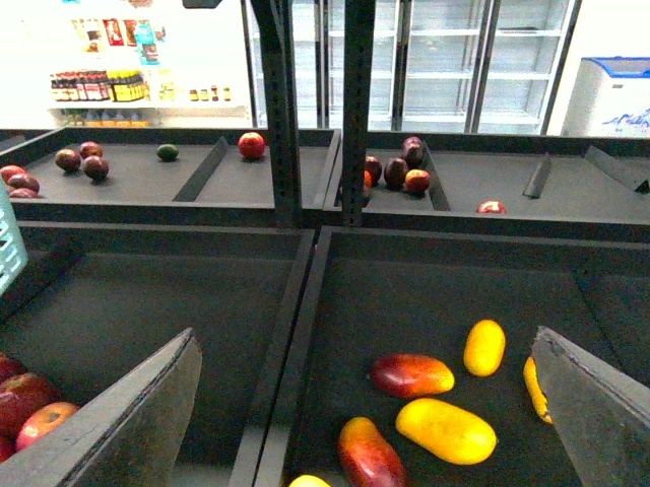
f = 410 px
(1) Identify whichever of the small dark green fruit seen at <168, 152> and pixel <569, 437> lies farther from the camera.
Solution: I think the small dark green fruit seen at <168, 152>.
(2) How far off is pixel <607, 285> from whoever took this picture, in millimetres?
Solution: The depth is 801 millimetres.
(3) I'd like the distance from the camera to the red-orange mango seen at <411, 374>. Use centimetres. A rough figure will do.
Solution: About 57 centimetres from the camera.
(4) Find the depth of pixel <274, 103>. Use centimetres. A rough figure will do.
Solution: Approximately 76 centimetres.
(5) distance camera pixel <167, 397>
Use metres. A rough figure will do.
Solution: About 0.08 metres from the camera.
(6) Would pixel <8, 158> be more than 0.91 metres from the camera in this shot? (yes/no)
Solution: Yes
